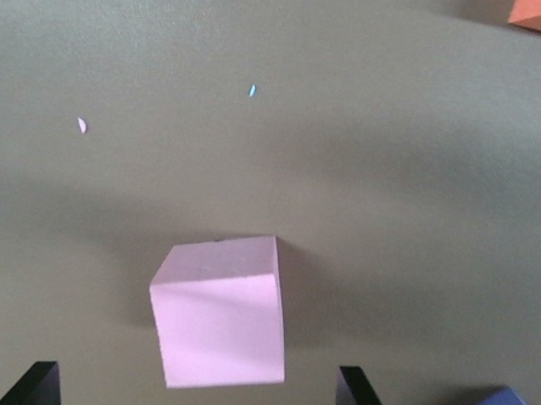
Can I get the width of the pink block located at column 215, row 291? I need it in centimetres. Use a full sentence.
From the image, the width of the pink block located at column 215, row 291 is estimated at 6.3 cm.
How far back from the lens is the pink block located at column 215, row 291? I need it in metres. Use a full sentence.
The pink block located at column 215, row 291 appears at a camera distance of 0.230 m.
